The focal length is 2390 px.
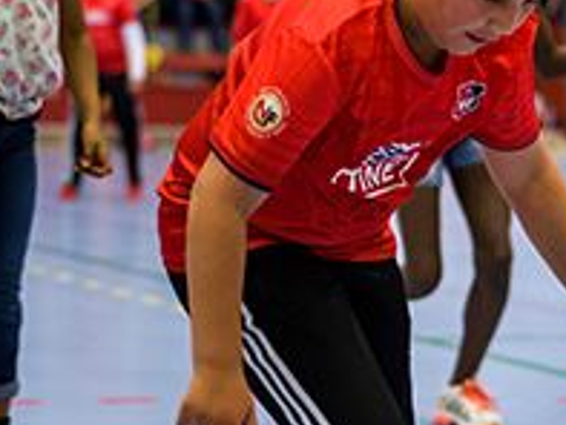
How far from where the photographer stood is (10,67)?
229 inches

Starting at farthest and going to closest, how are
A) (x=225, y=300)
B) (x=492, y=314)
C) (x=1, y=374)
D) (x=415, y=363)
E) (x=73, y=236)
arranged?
(x=73, y=236), (x=415, y=363), (x=492, y=314), (x=1, y=374), (x=225, y=300)

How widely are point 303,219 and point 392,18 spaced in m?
0.43

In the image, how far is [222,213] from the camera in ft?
12.2

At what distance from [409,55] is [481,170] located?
3.18m

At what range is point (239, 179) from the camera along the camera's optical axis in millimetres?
3736

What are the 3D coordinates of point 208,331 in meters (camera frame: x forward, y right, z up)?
(3.67, -0.11, -0.18)

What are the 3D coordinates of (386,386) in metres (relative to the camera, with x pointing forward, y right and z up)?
(4.05, 0.18, -0.29)

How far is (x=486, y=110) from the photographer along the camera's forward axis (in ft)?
13.1

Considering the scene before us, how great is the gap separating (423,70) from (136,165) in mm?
13412

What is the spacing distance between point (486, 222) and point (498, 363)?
180 centimetres

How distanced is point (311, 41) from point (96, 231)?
10476 mm

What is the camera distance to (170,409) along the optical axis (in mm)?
7425

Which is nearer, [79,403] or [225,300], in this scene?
[225,300]

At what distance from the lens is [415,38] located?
3.82 m

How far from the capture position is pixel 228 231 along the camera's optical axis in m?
3.72

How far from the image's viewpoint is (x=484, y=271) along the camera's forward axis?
23.5ft

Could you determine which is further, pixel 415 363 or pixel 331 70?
pixel 415 363

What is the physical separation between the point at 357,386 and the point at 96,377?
13.9ft

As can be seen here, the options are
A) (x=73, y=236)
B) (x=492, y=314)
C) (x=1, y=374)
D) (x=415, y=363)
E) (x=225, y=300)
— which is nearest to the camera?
(x=225, y=300)

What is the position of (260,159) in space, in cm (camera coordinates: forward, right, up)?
(372, -4, 8)

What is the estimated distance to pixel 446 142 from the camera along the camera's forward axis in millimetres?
4043

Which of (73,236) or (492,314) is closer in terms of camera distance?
(492,314)
